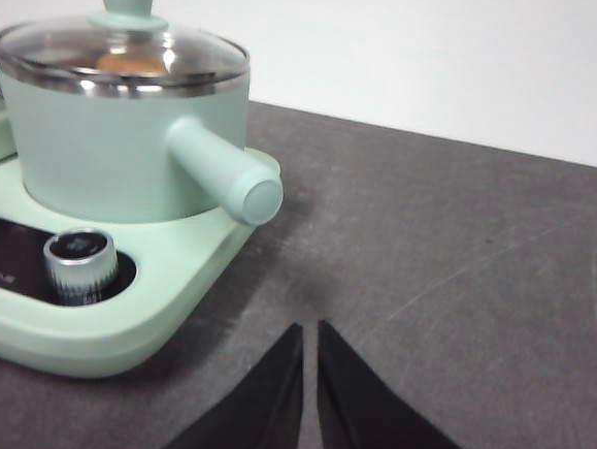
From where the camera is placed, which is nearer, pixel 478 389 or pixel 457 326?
pixel 478 389

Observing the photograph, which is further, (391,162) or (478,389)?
(391,162)

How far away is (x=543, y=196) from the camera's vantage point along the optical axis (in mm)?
544

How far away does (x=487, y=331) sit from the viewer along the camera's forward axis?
329 millimetres

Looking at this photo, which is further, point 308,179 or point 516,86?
point 516,86

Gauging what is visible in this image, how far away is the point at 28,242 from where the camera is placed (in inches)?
10.56

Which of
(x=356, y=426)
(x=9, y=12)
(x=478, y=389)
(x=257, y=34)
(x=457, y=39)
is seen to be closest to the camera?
(x=356, y=426)

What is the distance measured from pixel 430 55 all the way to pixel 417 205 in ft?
0.920

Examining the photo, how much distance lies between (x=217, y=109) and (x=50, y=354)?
0.535 feet

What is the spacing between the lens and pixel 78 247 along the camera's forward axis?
0.238 m

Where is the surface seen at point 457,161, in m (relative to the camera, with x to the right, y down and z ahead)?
(0.211, -0.084, 0.616)

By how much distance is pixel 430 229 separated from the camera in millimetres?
448

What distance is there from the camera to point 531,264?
0.412 metres

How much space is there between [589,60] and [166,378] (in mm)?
645

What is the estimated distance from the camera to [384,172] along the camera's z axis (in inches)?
21.85

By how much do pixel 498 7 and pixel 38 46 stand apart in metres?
0.563

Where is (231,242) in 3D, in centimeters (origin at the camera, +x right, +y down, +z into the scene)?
(-4.5, 1.2, 31.0)

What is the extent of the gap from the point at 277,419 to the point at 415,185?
481mm

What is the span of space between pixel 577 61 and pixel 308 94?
1.217 ft

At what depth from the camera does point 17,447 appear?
223mm

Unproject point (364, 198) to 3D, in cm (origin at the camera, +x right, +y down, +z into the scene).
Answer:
(7.0, -2.7, 49.1)

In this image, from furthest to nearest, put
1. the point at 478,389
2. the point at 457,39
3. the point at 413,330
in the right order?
the point at 457,39, the point at 413,330, the point at 478,389

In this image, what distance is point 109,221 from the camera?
0.295 m
